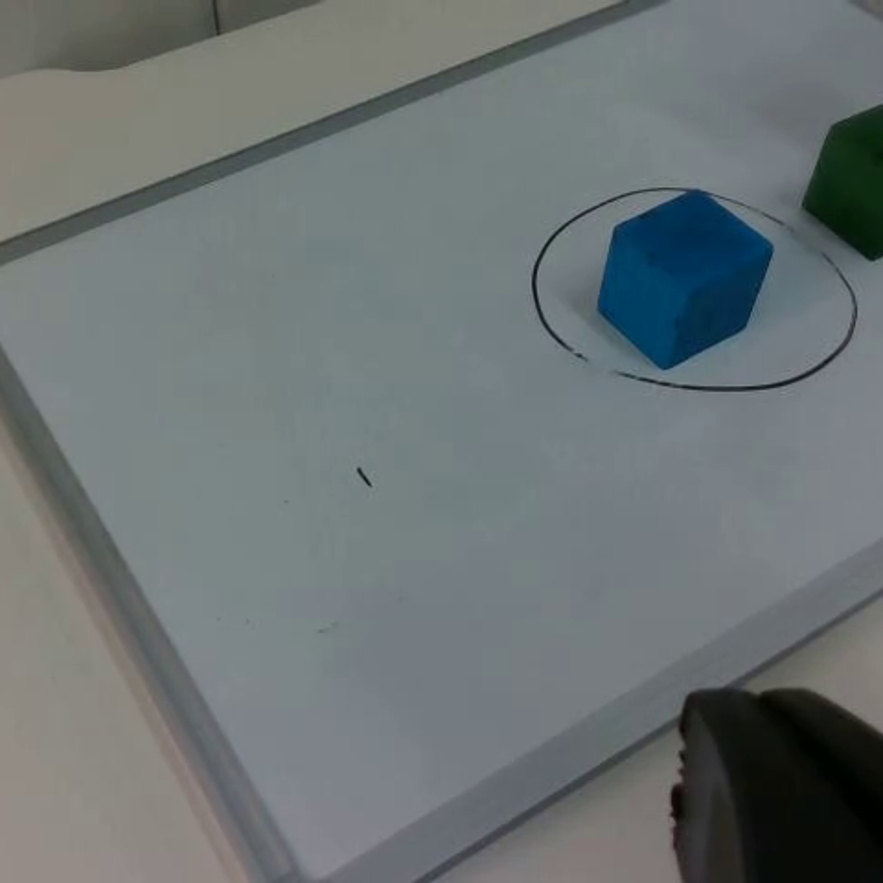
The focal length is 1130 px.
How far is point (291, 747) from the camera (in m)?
0.406
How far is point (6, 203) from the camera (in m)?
0.630
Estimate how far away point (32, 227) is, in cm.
61.5
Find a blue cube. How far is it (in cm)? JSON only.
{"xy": [687, 265], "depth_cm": 48.1}
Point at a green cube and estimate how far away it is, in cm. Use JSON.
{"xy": [850, 192], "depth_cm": 54.8}
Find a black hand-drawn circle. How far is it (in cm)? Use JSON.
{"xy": [646, 192], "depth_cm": 59.8}
